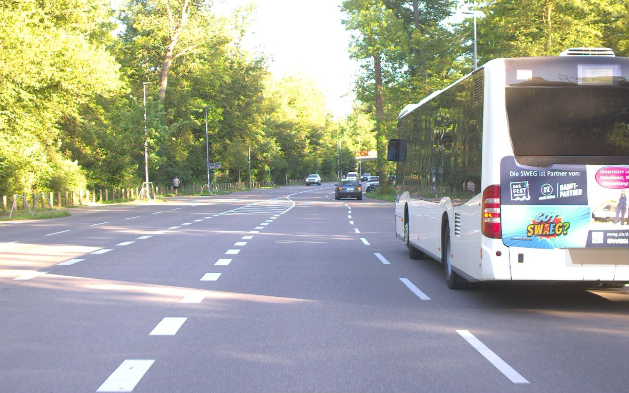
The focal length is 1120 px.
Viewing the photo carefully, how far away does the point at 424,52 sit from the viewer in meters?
77.0

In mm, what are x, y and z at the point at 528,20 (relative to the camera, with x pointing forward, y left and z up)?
(54074, -10429, 8232)

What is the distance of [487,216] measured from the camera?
498 inches

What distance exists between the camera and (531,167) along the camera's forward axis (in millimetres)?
11567

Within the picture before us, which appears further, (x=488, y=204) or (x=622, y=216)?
(x=488, y=204)

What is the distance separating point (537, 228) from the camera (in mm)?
11584

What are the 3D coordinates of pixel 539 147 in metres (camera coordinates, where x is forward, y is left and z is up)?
(11.53, -2.34, 0.46)

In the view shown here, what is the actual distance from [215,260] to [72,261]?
2578 millimetres

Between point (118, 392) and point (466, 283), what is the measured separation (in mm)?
7725

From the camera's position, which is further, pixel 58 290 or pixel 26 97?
pixel 26 97

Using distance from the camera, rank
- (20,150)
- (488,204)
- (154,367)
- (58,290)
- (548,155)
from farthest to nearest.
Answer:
(20,150)
(58,290)
(488,204)
(548,155)
(154,367)

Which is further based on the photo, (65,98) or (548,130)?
(65,98)

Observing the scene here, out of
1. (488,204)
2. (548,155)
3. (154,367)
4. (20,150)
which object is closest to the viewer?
(154,367)

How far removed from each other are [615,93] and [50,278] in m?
9.17

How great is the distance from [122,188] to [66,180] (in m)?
9.51

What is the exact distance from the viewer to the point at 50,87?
4980cm

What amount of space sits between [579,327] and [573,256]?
732 mm

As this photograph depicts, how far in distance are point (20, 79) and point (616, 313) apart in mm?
40512

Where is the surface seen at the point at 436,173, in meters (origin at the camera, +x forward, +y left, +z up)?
(18.05, -2.00, 0.31)

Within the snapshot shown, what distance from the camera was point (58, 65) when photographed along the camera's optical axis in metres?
48.1

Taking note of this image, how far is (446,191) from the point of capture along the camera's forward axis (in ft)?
54.9

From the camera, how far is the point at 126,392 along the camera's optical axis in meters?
8.01

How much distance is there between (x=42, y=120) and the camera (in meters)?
49.4
